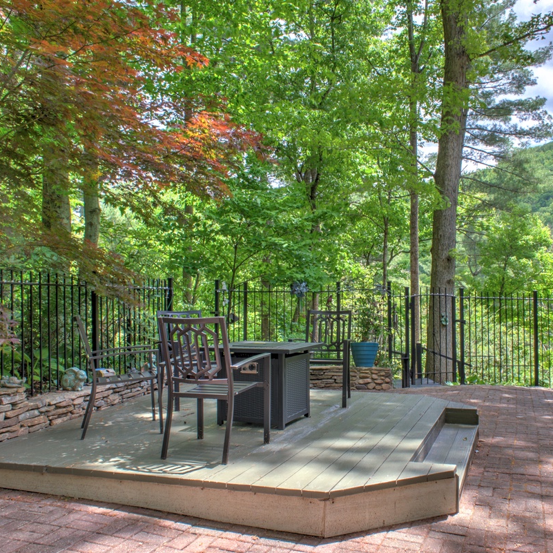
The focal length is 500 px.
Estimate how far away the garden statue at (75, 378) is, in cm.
477.3
